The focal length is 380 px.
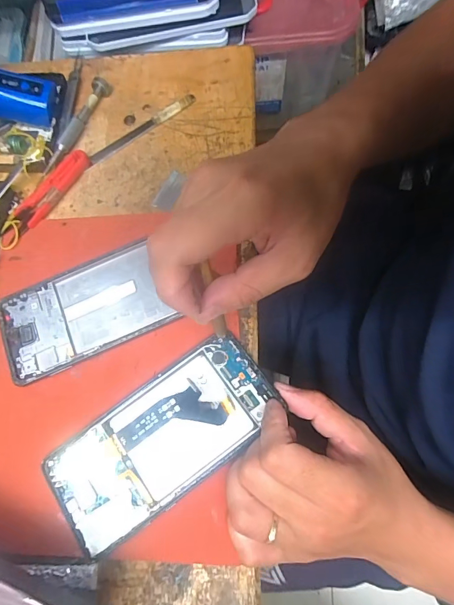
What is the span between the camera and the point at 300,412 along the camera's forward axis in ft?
0.863

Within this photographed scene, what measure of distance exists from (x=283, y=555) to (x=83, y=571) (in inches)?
4.76

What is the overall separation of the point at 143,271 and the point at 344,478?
7.81 inches

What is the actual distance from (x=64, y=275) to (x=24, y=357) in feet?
0.230

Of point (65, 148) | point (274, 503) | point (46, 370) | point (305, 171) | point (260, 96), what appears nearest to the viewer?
point (305, 171)

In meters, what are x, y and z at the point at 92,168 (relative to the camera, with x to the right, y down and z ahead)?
(-0.123, -0.122, 0.342)

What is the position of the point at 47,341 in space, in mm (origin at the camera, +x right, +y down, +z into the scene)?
(-140, 30, 287)

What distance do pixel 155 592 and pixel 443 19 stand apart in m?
0.448

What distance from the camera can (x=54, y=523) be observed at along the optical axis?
0.251 metres

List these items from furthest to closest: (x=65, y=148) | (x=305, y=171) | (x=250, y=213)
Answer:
(x=65, y=148)
(x=305, y=171)
(x=250, y=213)

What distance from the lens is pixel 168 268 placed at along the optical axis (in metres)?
0.172

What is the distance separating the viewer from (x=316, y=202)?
0.204 meters

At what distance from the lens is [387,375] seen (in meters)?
0.379

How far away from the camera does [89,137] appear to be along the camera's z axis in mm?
353

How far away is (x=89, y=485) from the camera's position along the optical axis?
0.251 metres

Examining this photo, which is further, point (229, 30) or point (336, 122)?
point (229, 30)

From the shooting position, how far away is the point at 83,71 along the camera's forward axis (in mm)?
375

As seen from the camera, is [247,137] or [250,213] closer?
[250,213]

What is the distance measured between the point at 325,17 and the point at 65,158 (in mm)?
321

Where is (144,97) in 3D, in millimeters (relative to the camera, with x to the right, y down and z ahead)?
(-80, -196, 363)

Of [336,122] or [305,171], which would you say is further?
[336,122]

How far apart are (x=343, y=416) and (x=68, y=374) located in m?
0.201

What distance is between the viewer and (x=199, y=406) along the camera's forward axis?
25.5cm
